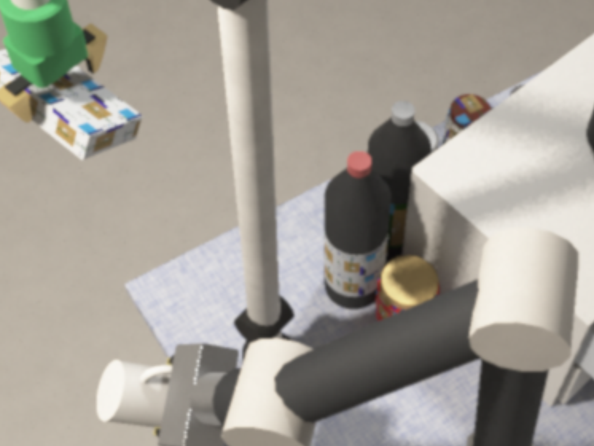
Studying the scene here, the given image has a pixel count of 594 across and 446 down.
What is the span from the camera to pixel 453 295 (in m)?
0.853

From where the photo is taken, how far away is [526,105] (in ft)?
4.511

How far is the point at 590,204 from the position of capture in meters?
1.281

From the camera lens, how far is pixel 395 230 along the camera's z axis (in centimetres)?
145.9

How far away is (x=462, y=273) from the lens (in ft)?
4.501

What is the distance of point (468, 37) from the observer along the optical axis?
2.855 metres

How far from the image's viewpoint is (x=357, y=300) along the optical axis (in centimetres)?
146.5

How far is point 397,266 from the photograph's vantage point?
4.635 ft
